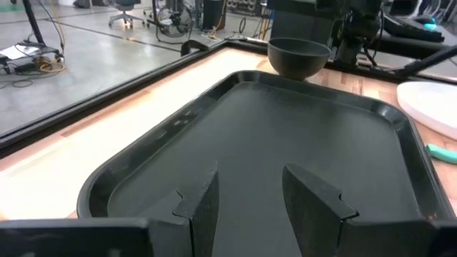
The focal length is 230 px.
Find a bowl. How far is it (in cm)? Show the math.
Pixel: (298, 63)
Edge pixels: (267, 54), (324, 63)
Size in the image = sqrt((324 - 267)^2 + (63 - 54)^2) = 58 px
Real size ≈ 11.9 cm
Distance = focal length * real size / size in the image = 230 * 11.9 / 58 = 47.2 cm
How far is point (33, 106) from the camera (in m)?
1.863
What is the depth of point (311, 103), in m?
0.368
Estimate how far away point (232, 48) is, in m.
0.583
